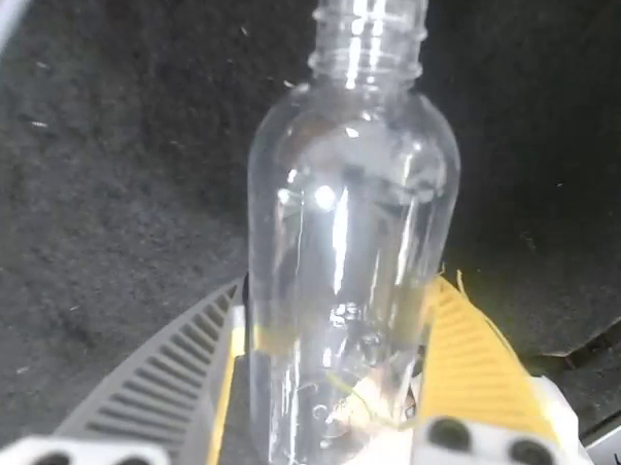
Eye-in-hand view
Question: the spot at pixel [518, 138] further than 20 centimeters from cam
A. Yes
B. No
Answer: B

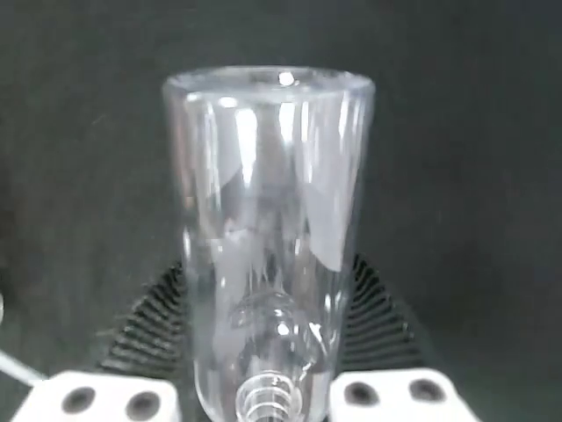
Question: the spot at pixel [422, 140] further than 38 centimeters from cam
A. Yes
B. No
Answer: B

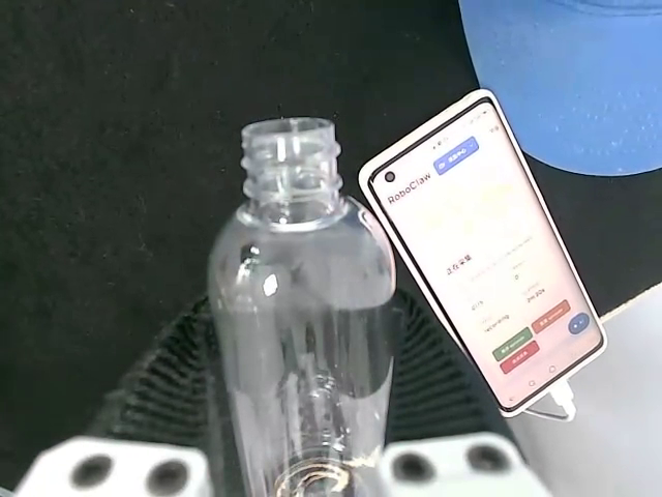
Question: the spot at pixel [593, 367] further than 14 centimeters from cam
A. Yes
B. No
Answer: A

